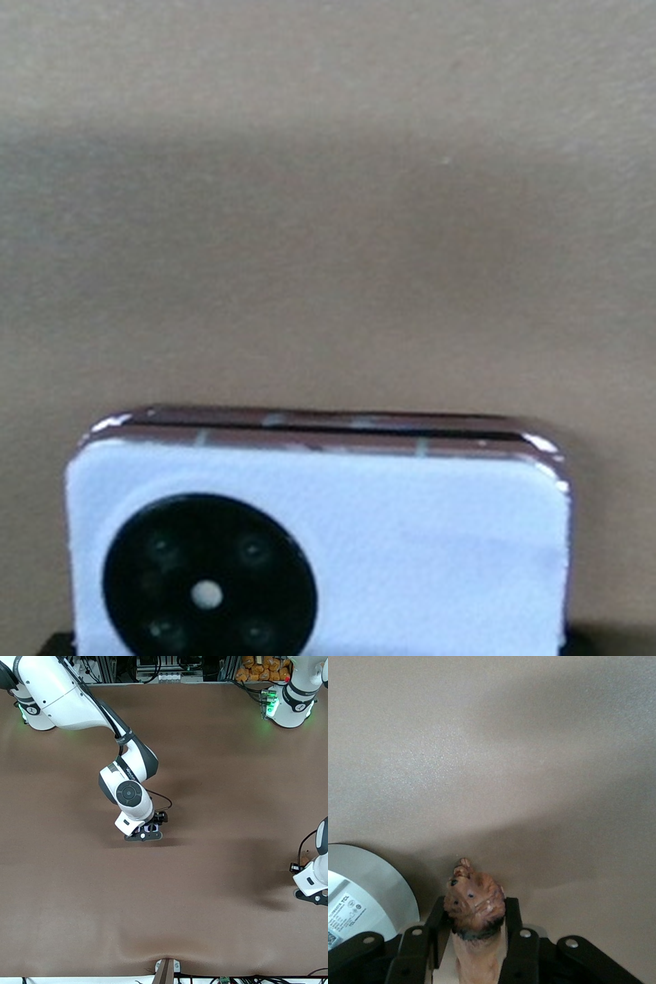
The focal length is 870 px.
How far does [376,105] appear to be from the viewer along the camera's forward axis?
124 mm

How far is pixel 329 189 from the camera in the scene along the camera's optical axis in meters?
0.128

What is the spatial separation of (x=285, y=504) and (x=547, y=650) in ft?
0.142

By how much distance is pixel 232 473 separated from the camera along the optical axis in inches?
4.86

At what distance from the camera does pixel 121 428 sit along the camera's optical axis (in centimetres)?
13.0

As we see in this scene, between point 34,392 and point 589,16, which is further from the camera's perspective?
point 34,392

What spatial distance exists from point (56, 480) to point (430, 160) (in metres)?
0.079

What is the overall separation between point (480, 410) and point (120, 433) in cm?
5.4

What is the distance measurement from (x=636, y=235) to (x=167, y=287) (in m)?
0.071

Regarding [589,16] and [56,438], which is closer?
[589,16]

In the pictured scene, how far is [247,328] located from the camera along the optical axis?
0.134 m

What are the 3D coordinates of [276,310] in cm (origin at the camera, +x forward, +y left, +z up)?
(13.3, 0.8, 0.3)

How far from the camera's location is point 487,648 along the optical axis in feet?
0.407

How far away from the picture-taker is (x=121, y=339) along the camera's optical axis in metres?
0.137

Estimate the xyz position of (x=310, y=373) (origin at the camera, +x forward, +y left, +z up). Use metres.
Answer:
(0.134, 0.003, -0.007)

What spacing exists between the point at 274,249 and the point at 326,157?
0.051 feet

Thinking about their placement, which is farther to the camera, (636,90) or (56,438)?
(56,438)

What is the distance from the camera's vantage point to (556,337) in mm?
128

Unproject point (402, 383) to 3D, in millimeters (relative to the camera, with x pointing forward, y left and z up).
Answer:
(133, -11, -9)

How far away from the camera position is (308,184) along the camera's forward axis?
0.421 ft
